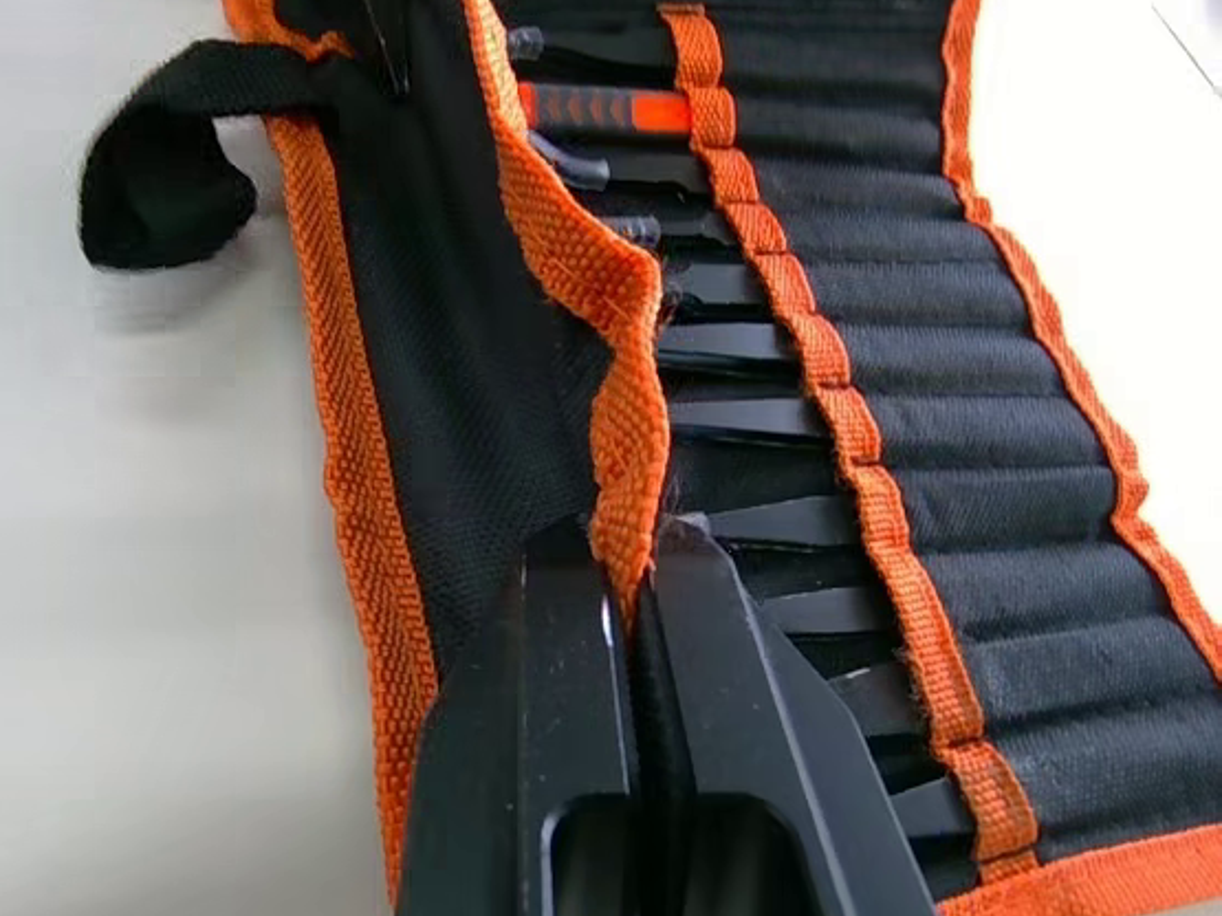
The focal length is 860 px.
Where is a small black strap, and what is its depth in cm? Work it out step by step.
Position in the image: (168, 201)
Edges: (121, 109), (253, 197)
Span in pixels = sqrt((253 - 121)^2 + (197 - 109)^2) = 159 px
True span: about 2.5 cm
Depth = focal length * true span / span in pixels = 860 * 2.5 / 159 = 13.5 cm
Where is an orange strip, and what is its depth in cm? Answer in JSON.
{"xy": [994, 795], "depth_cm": 10.9}
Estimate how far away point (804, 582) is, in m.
0.125
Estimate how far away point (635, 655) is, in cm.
7.0
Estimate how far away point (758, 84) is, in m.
0.177
